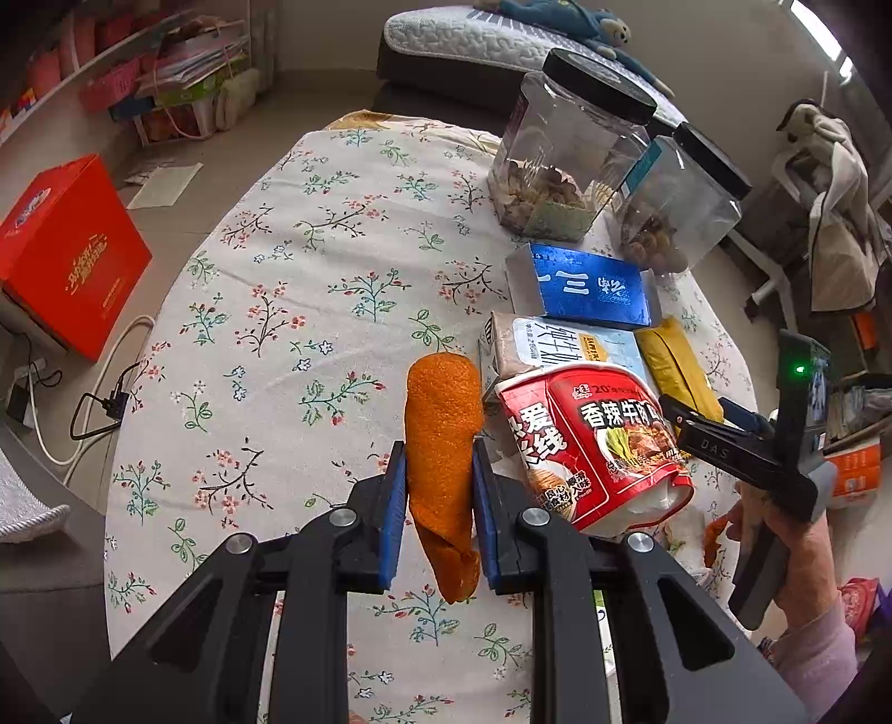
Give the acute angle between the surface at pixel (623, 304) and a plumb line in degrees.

78 deg

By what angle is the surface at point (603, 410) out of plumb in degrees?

71 deg

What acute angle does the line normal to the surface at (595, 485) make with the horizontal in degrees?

47 deg

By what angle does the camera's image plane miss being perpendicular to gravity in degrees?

26 deg

